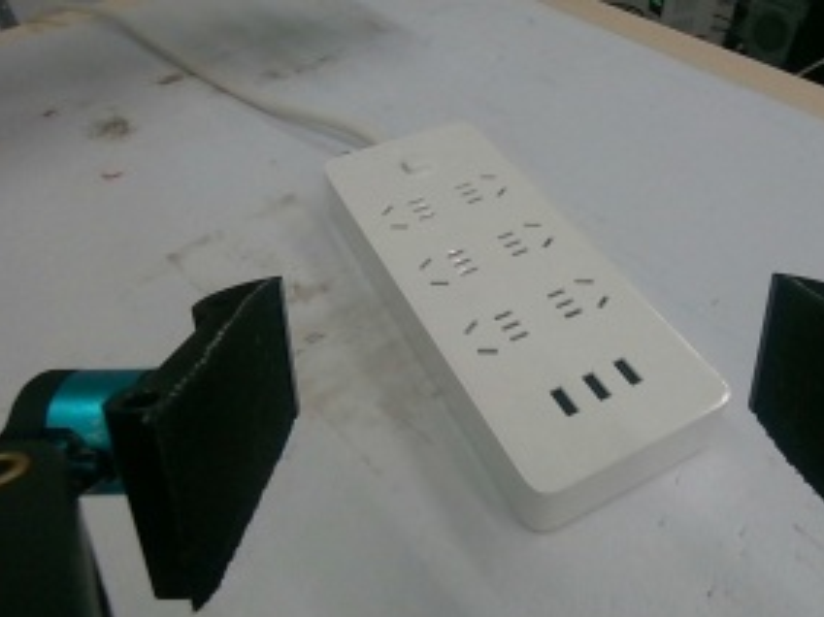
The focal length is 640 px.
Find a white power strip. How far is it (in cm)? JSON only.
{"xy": [583, 394], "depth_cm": 22.9}
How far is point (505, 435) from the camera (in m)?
0.218
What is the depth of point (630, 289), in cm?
26.2
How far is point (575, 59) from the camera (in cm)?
45.6
